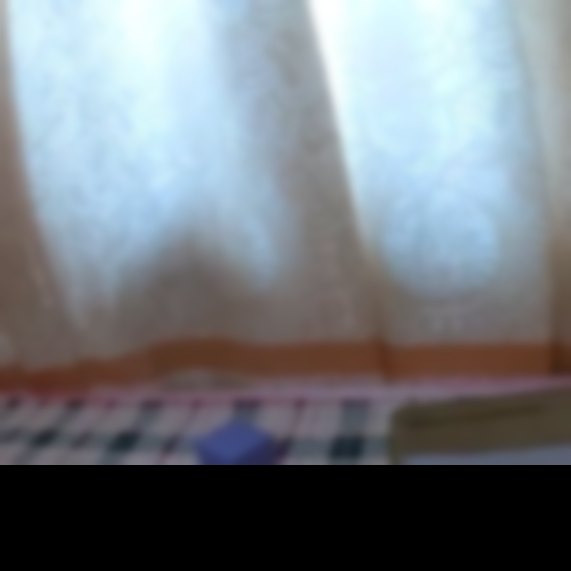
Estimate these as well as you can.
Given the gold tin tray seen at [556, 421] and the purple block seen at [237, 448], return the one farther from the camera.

The purple block.

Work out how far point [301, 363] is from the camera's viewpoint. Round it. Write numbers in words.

Fifteen inches.

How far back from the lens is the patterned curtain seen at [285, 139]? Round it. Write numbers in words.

Thirteen inches.

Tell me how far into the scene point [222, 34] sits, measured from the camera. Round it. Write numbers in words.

Thirteen inches.

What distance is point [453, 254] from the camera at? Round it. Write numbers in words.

Thirteen inches.

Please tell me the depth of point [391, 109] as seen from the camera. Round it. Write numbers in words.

Thirteen inches.

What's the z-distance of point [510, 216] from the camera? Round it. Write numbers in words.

Twelve inches.

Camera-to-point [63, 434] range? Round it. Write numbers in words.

Thirteen inches.

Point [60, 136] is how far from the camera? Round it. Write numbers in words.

Fourteen inches.

